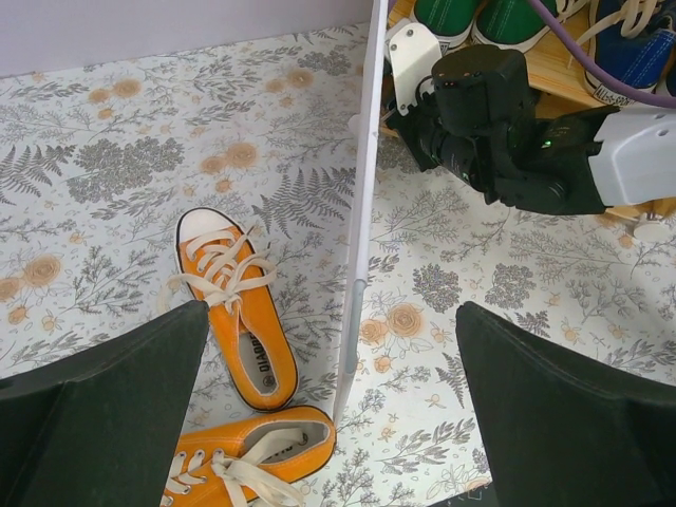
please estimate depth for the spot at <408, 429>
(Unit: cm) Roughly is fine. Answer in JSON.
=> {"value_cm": 42}
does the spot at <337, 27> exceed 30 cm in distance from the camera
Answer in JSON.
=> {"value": true}
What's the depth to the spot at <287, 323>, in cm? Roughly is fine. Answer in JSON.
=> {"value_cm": 46}
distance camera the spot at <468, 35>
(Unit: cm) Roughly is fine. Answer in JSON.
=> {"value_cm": 45}
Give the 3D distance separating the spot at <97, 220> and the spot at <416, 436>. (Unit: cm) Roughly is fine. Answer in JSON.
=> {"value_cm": 45}
